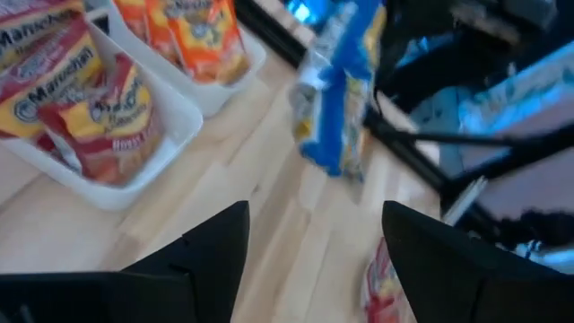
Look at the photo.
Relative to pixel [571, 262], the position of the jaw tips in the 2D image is higher.
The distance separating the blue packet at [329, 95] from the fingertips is 91 mm.
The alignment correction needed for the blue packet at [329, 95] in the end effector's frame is 14 mm right and 34 mm up.
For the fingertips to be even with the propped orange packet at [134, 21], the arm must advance 311 mm.
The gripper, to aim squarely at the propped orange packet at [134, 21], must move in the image up.
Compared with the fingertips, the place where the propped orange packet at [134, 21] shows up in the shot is higher.
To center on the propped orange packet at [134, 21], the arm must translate left.
